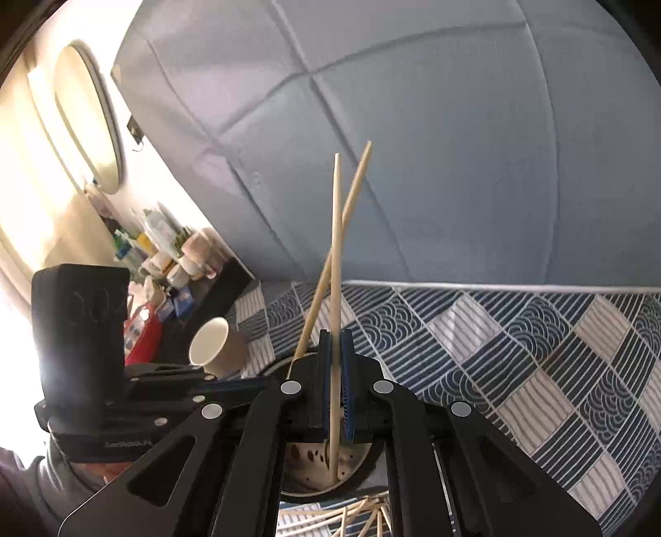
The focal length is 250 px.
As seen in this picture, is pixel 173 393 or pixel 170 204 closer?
pixel 173 393

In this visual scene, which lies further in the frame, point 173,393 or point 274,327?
point 274,327

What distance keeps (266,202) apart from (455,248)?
28.0 cm

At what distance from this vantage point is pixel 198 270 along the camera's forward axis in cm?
57.6

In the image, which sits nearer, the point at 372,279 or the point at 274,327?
the point at 372,279

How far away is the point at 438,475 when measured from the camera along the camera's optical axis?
0.042 meters

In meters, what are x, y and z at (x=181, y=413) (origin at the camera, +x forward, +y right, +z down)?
(0.096, -0.074, 0.069)

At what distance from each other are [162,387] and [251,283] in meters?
0.475

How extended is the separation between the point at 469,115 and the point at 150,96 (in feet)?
1.551

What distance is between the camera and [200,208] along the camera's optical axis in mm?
477

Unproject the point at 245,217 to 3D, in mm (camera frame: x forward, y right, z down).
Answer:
(431, -152, -103)

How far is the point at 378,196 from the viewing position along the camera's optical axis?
28.0cm

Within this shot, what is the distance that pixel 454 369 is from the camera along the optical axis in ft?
0.858

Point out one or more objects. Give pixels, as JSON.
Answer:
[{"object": "paper cup", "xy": [215, 343]}]

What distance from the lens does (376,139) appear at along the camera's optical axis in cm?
22.4

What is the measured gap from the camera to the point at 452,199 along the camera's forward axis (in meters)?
0.237

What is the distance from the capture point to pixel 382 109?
7.71 inches

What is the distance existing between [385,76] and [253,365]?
444 millimetres
